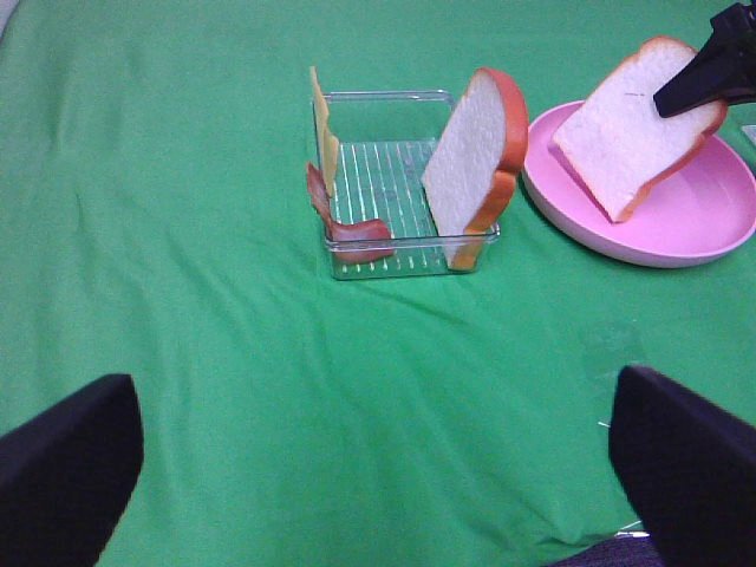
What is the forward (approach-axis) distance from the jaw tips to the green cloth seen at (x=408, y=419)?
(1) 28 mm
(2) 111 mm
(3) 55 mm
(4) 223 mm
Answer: 4
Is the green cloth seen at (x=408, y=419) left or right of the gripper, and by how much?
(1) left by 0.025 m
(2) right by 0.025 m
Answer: 2
